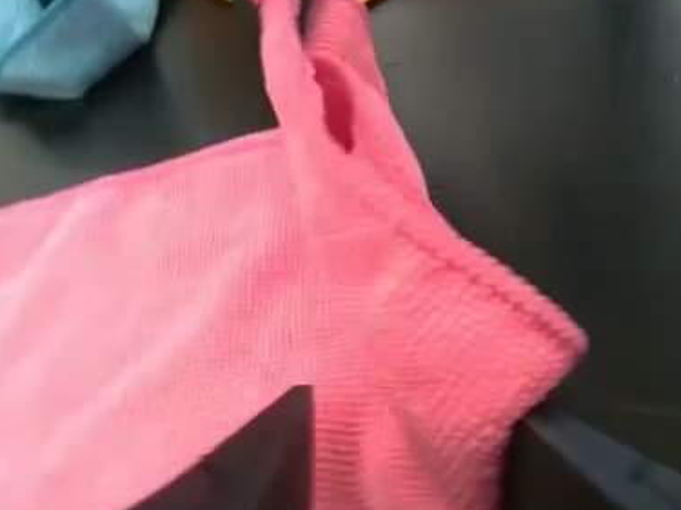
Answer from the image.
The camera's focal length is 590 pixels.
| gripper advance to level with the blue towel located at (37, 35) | 8.1 inches |
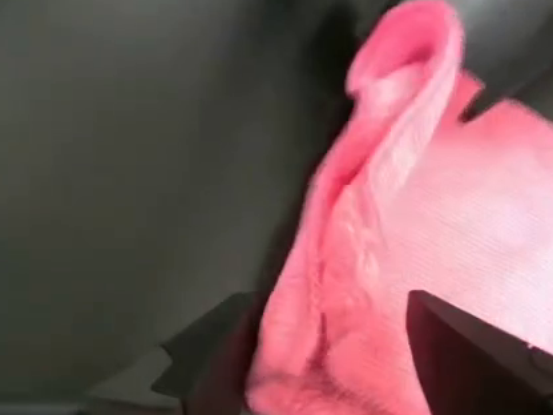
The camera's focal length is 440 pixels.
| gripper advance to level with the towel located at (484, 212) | 2.1 inches |
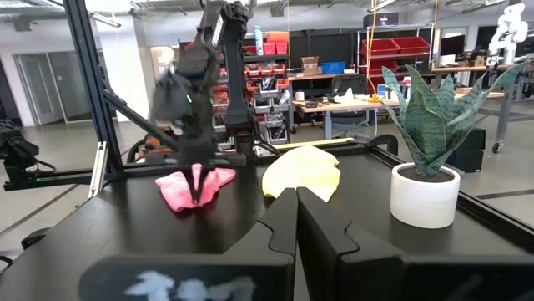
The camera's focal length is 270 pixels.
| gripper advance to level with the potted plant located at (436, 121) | 10.3 inches |
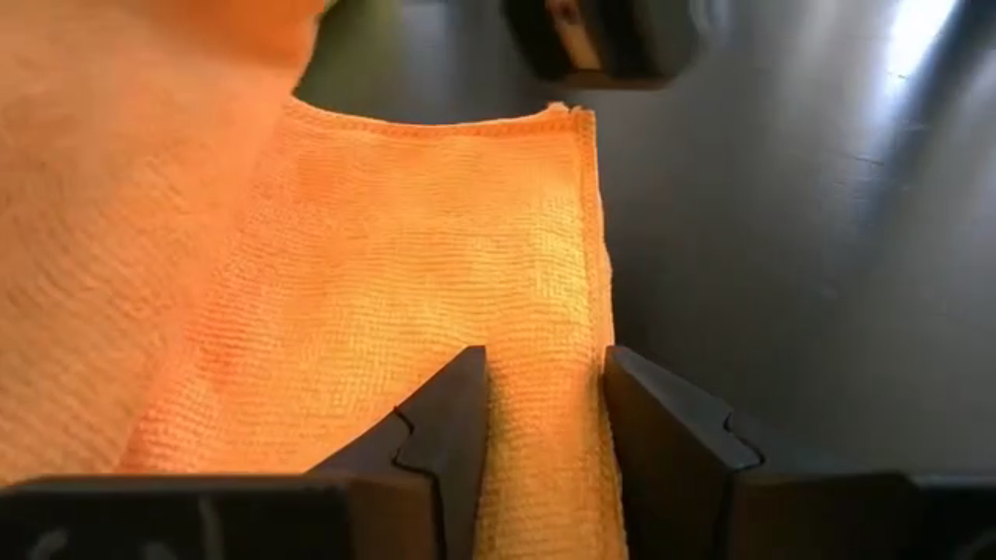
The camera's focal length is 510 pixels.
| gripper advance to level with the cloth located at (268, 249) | 1.2 inches |
